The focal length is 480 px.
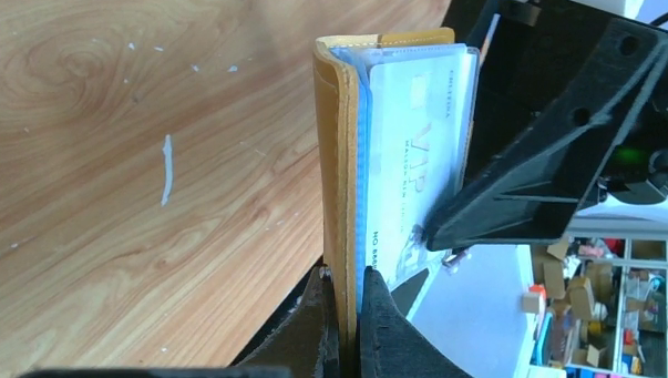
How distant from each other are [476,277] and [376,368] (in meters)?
0.58

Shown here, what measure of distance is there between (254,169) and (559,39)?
17.3 cm

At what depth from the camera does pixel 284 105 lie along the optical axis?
0.30m

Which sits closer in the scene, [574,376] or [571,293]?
[574,376]

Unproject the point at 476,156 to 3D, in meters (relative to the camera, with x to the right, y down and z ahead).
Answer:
(0.076, -0.017, 0.252)

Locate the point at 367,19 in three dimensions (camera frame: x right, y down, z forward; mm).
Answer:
(27, -135, 390)

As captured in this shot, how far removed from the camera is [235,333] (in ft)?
0.88

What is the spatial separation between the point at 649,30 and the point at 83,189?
0.23m

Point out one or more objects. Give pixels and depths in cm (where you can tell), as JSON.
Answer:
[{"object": "yellow cover", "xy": [337, 150]}, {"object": "pale credit card", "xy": [417, 139], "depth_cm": 17.4}]

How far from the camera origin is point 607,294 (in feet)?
14.49

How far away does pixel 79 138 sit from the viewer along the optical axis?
19.9 cm

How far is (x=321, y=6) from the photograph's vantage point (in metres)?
0.34

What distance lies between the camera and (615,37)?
0.19m

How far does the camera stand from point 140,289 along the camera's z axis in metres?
0.22

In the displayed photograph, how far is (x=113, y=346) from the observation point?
20.8cm

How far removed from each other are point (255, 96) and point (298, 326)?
209mm

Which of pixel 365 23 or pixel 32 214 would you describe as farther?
pixel 365 23

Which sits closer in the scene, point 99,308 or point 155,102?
point 99,308
